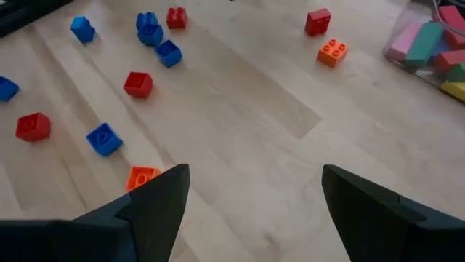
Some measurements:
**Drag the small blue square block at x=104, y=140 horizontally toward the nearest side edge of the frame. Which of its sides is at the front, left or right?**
Left.

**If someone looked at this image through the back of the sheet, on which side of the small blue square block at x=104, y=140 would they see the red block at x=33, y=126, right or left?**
Right.

